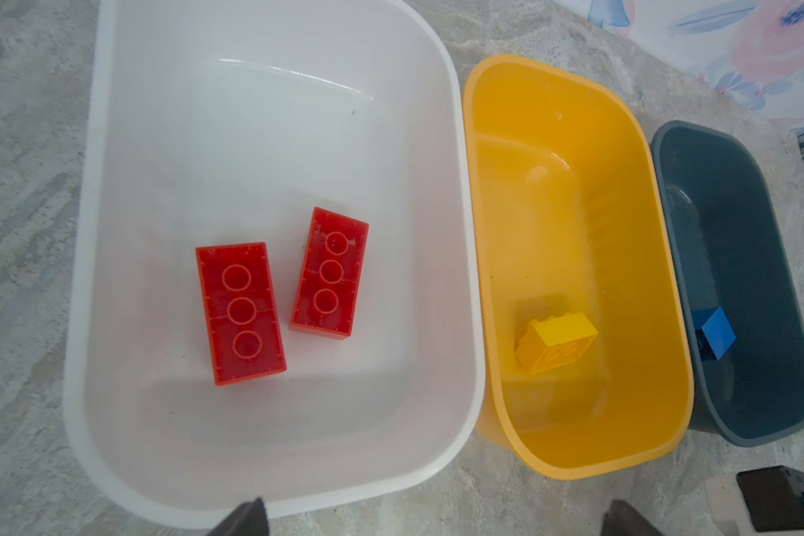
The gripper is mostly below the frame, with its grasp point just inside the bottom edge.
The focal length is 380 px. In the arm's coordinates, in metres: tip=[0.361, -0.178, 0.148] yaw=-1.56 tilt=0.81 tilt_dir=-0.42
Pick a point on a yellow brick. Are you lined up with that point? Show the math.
Yellow brick: at (555, 341)
Spot straight below the gripper: (361, 479)
Error right in the image ≈ 0.133 m
Error up in the image ≈ 0.067 m
Image right, in the arm's axes = (cos(yaw), sin(yaw)) = (cos(-1.56), sin(-1.56)) = (0.011, -1.000)
Image up, in the arm's axes = (-sin(yaw), cos(yaw)) = (1.000, 0.011)
Move = error right · image right + error up · image up = 0.133 · (0.011, -1.000) + 0.067 · (1.000, 0.011) = (0.068, -0.132) m
Goal = tip + move = (0.361, -0.178) + (0.068, -0.132) = (0.429, -0.310) m
Distance to move = √(0.068² + (-0.132)²) = 0.148 m
Lined up (within 0.02 m)? 0.148 ≥ 0.02, so no
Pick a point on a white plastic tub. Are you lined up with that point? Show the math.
White plastic tub: at (277, 96)
Spot straight below the gripper: (361, 479)
Error right in the image ≈ -0.050 m
Error up in the image ≈ 0.204 m
Image right, in the arm's axes = (cos(yaw), sin(yaw)) = (cos(-1.56), sin(-1.56)) = (0.011, -1.000)
Image up, in the arm's axes = (-sin(yaw), cos(yaw)) = (1.000, 0.011)
Move = error right · image right + error up · image up = -0.050 · (0.011, -1.000) + 0.204 · (1.000, 0.011) = (0.203, 0.052) m
Goal = tip + move = (0.361, -0.178) + (0.203, 0.052) = (0.564, -0.126) m
Distance to move = √(0.203² + 0.052²) = 0.210 m
Lined up (within 0.02 m)? 0.210 ≥ 0.02, so no
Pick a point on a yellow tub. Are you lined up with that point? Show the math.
Yellow tub: at (567, 208)
Spot straight below the gripper: (361, 479)
Error right in the image ≈ 0.185 m
Error up in the image ≈ 0.184 m
Image right, in the arm's axes = (cos(yaw), sin(yaw)) = (cos(-1.56), sin(-1.56)) = (0.011, -1.000)
Image up, in the arm's axes = (-sin(yaw), cos(yaw)) = (1.000, 0.011)
Move = error right · image right + error up · image up = 0.185 · (0.011, -1.000) + 0.184 · (1.000, 0.011) = (0.186, -0.183) m
Goal = tip + move = (0.361, -0.178) + (0.186, -0.183) = (0.547, -0.361) m
Distance to move = √(0.186² + (-0.183)²) = 0.261 m
Lined up (within 0.02 m)? 0.261 ≥ 0.02, so no
